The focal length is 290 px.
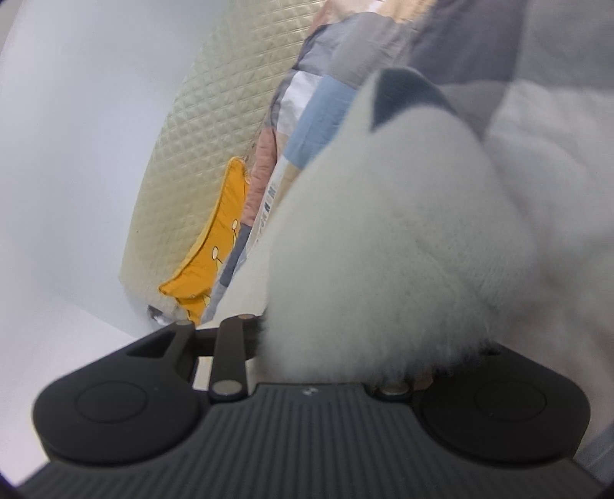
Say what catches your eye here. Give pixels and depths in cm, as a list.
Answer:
- yellow cushion (215,253): 91.0 cm
- crumpled patchwork quilt (315,127): 45.5 cm
- cream quilted headboard (191,153): 93.3 cm

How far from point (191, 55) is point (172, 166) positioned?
45.7 cm

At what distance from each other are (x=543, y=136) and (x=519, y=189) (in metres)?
0.04

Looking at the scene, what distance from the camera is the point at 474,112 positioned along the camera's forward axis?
6.72 inches

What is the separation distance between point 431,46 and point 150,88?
43.51 inches

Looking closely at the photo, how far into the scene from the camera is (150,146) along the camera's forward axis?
1.01 m

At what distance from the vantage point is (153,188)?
987 mm

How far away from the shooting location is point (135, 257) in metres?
1.12

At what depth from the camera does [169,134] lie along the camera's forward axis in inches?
35.61

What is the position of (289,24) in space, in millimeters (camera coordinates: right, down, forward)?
(-77, -717, 761)

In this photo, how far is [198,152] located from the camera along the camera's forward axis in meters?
0.93

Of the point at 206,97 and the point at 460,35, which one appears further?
the point at 206,97

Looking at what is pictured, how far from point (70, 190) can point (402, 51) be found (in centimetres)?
152.0

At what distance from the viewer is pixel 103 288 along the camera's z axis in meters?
1.29

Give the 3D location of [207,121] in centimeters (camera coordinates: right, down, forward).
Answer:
(-36.6, -40.6, 88.8)

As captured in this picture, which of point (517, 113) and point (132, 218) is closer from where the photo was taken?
point (517, 113)

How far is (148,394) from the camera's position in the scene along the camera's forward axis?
0.05 meters

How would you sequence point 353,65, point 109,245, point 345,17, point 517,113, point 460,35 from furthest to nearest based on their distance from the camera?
point 109,245 → point 345,17 → point 353,65 → point 460,35 → point 517,113
